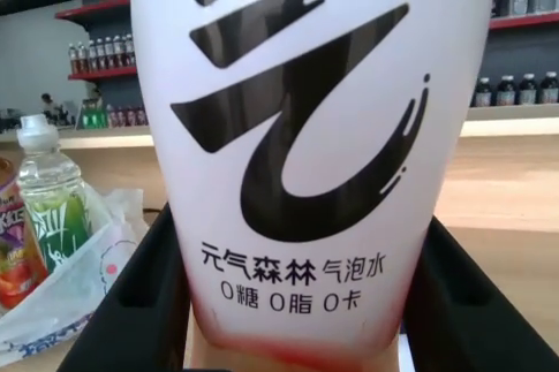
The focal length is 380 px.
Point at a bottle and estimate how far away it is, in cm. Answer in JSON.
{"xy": [51, 182], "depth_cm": 40.8}
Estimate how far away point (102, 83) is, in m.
2.504
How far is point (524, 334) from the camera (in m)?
0.072
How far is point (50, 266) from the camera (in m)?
0.440
